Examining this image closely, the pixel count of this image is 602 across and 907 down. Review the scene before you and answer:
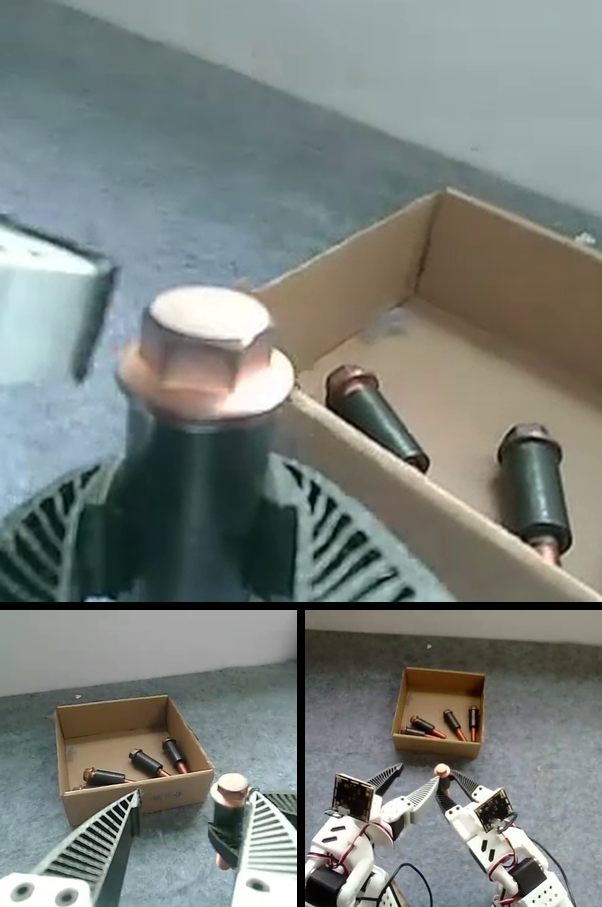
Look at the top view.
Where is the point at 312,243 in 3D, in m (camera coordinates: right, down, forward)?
(0.005, -0.027, 0.418)

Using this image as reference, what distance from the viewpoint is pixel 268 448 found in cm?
10.9

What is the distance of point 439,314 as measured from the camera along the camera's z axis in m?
0.374

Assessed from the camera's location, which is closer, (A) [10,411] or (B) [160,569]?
(B) [160,569]

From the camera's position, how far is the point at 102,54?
23.23 inches

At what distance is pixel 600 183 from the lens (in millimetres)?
471

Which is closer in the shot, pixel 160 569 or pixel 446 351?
pixel 160 569

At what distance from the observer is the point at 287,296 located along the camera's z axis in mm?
308

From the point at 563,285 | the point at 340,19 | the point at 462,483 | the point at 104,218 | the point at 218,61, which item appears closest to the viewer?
the point at 462,483

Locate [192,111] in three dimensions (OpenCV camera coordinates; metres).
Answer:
(-0.065, -0.115, 0.531)

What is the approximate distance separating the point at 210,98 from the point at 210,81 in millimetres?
27

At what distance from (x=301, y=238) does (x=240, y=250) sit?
0.032m

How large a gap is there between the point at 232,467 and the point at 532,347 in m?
0.267

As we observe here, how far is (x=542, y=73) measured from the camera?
466 mm

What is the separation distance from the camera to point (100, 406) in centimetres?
30.8

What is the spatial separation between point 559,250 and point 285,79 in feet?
0.931

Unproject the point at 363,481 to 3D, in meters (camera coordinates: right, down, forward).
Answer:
(0.017, 0.049, 0.239)

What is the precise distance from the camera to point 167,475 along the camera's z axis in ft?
0.345

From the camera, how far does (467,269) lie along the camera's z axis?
359 mm

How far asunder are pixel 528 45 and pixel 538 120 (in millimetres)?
39

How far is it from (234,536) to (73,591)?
0.074 ft

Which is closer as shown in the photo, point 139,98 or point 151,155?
point 151,155

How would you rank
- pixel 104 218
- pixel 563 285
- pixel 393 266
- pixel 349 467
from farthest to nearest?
1. pixel 104 218
2. pixel 393 266
3. pixel 563 285
4. pixel 349 467
